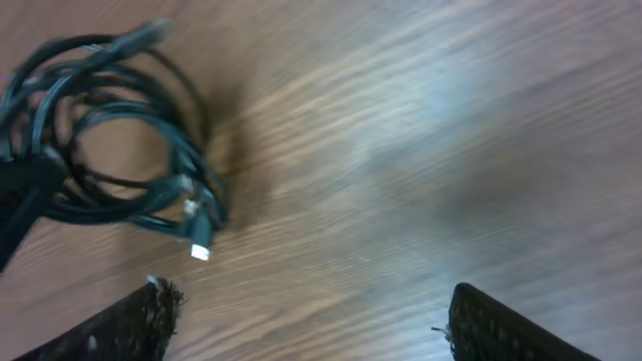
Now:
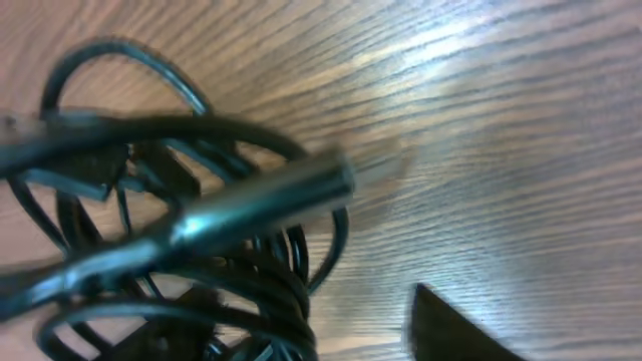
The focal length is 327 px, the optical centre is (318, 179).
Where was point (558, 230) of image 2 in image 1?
[435, 185]
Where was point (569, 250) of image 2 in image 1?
[445, 198]
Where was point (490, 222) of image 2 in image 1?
[391, 187]
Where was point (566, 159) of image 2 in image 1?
[429, 135]
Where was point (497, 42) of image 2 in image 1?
[372, 64]
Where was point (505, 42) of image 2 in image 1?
[377, 64]
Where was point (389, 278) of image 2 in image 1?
[332, 244]
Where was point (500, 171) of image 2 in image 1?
[391, 149]
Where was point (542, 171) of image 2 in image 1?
[416, 145]
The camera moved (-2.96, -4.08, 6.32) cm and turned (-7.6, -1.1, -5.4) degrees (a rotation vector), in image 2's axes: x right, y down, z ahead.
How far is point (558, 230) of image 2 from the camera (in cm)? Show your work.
In image 1: (435, 185)
Lens distortion: small
Without the rotation = (435, 185) rotated by (7.6, 1.1, 5.4) degrees = (444, 153)
Shift in x = 444 - 558 = -114 px
Pixels from centre = 444 - 318 = 126 px
Depth = (focal length · move right - pixels from centre · move ahead) / shift = (327 · (-2.96) - 126 · 6.32) / (-114) = (-967.92 - 796.32) / (-114) = -1764.24 / (-114) = 15.5 cm
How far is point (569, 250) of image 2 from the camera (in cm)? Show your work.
In image 1: (445, 198)
Lens distortion: small
Without the rotation = (445, 198) rotated by (7.6, 1.1, 5.4) degrees = (452, 167)
Shift in x = 452 - 569 = -117 px
Pixels from centre = 452 - 318 = 134 px
Depth = (focal length · move right - pixels from centre · move ahead) / shift = (327 · (-2.96) - 134 · 6.32) / (-117) = (-967.92 - 846.88) / (-117) = -1814.8 / (-117) = 15.5 cm
